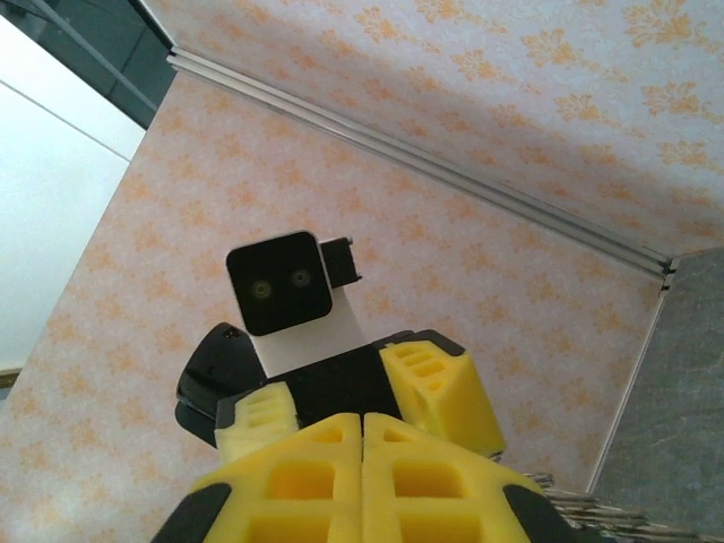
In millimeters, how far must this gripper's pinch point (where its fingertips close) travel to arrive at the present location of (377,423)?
12

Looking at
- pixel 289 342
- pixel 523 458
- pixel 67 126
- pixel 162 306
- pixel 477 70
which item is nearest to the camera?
pixel 289 342

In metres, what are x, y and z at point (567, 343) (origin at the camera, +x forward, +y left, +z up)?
(0.757, -0.345, -0.130)

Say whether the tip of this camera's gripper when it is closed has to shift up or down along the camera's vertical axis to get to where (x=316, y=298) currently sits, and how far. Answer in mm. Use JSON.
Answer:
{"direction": "up", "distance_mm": 22}

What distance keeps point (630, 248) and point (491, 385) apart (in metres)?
0.332

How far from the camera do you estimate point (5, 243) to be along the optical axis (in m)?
1.960

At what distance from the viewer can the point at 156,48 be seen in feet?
8.593

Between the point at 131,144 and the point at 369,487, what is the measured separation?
9.152 ft

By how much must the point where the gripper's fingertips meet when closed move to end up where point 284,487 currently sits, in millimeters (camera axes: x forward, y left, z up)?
(-21, 14, -1)

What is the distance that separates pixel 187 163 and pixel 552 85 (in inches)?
24.90

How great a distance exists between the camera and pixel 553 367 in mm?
753

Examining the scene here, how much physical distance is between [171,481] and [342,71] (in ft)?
2.376

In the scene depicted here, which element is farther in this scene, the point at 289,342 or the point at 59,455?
the point at 59,455

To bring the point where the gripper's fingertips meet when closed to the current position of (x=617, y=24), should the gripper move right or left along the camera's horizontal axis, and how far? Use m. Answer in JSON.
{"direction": "right", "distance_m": 0.207}

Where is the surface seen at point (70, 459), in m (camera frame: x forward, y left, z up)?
(0.761, 0.514, -0.334)

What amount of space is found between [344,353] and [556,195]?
624mm

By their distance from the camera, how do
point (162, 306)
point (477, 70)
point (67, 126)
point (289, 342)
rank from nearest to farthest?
point (289, 342) < point (477, 70) < point (162, 306) < point (67, 126)

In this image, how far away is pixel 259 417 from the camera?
0.149m

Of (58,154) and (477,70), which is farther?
(58,154)

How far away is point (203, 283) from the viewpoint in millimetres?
788

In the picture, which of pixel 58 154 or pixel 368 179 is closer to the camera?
pixel 368 179

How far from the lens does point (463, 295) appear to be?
30.37 inches

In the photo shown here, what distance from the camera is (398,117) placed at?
0.696 metres

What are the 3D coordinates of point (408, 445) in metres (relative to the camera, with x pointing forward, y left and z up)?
(0.075, -0.007, -0.030)

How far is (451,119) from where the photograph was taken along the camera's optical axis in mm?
633

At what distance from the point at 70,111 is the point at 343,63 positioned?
1926 millimetres

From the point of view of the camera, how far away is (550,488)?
714mm
